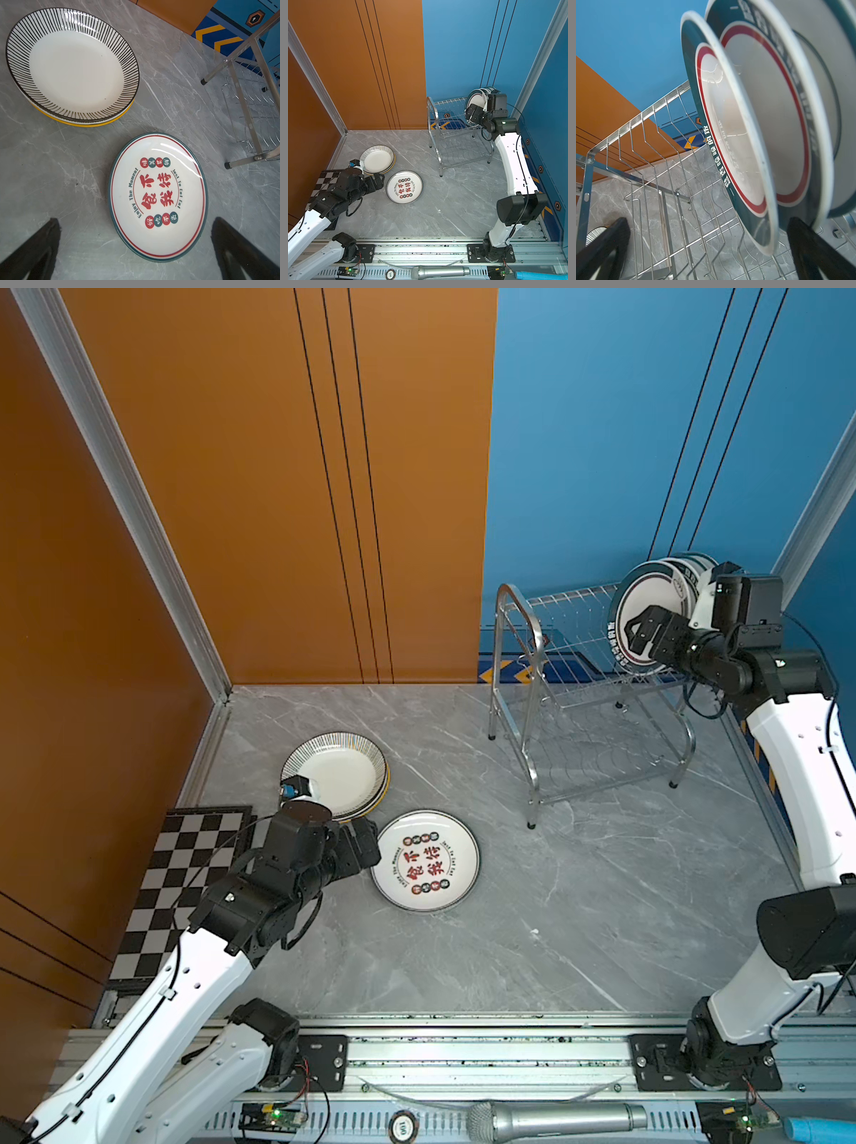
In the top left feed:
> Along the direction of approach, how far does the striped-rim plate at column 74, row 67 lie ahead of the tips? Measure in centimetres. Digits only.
24
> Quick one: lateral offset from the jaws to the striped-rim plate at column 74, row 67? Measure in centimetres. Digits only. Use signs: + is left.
+11
